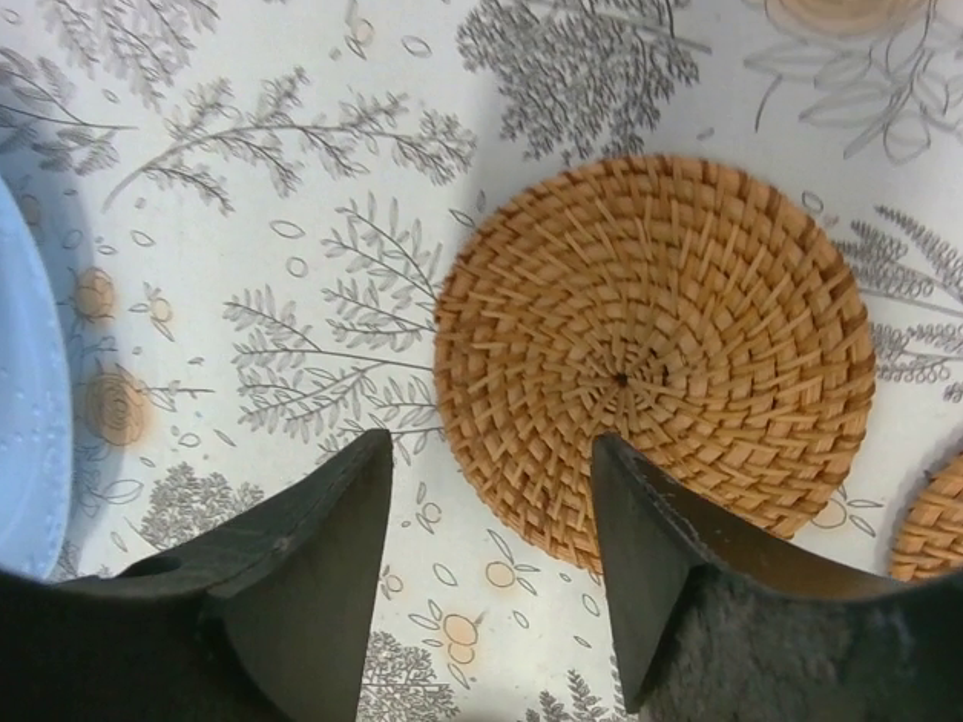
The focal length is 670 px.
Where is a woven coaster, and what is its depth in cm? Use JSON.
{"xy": [652, 315], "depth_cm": 16.0}
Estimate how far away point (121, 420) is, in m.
0.230
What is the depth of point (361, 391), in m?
0.195
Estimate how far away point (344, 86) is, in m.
0.180
